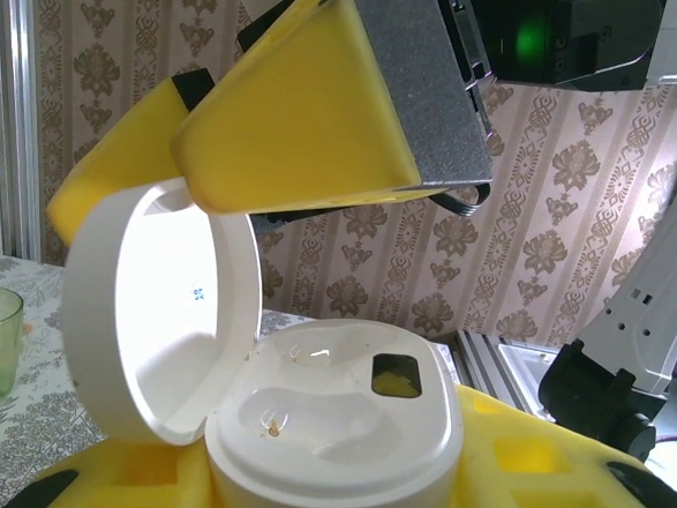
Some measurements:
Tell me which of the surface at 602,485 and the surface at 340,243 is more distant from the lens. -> surface at 340,243
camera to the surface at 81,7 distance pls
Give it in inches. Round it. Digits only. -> 24
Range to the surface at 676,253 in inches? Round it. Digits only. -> 14
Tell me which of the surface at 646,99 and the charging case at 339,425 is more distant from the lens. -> surface at 646,99
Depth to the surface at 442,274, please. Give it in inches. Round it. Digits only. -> 28
